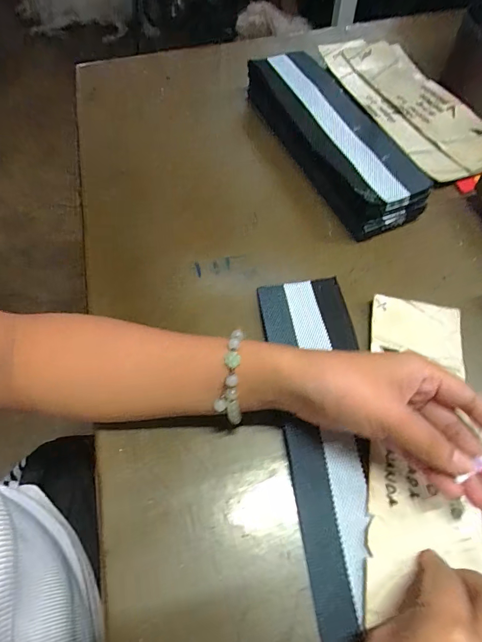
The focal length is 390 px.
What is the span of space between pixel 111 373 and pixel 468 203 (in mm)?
391

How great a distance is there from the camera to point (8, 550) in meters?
0.209

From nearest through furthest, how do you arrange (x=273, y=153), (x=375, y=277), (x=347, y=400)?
(x=347, y=400), (x=375, y=277), (x=273, y=153)

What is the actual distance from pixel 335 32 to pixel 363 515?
661mm

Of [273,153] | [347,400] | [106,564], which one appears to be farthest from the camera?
[273,153]

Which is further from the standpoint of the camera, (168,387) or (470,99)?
(470,99)

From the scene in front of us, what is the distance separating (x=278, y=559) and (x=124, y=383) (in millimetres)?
153

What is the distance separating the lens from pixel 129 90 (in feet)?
1.849

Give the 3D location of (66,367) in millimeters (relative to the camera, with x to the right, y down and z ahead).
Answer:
(-114, 31, 258)

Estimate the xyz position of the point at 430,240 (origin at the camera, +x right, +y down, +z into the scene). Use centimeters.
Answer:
(18.7, -8.0, 38.9)

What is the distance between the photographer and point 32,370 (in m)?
0.253

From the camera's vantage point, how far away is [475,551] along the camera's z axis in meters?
0.255

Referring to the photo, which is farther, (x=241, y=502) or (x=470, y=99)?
(x=470, y=99)

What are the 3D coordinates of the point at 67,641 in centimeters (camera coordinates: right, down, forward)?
(-12.1, 22.3, 27.4)

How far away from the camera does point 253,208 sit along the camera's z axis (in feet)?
1.356

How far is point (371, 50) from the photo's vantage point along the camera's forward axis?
535 millimetres

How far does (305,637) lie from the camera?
235 millimetres

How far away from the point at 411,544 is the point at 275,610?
3.77 inches

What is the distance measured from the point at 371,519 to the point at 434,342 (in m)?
0.154

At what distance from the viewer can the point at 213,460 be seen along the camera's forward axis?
29.0cm

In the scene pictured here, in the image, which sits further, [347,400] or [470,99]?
[470,99]

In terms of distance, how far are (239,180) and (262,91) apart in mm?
132

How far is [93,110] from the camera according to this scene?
591mm
